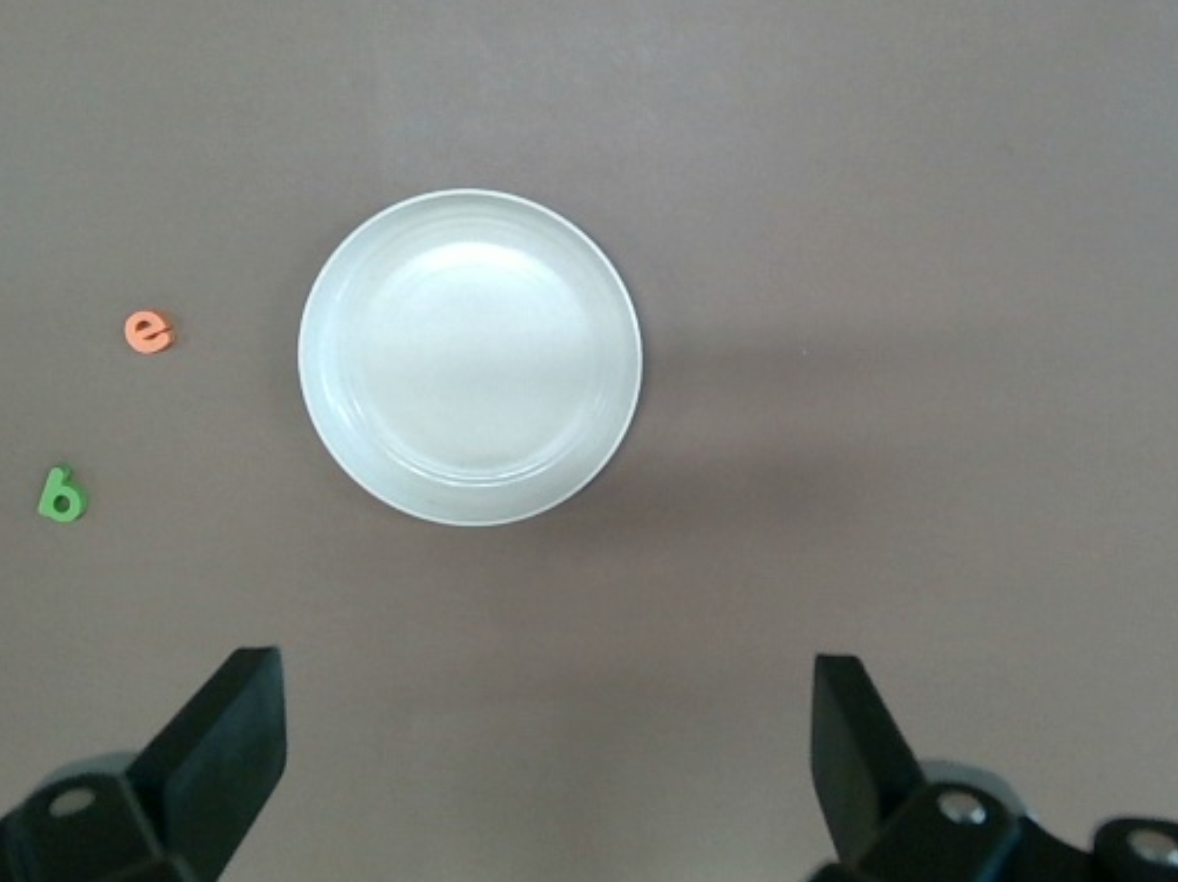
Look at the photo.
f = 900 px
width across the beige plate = 20.0 cm
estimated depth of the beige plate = 54.4 cm
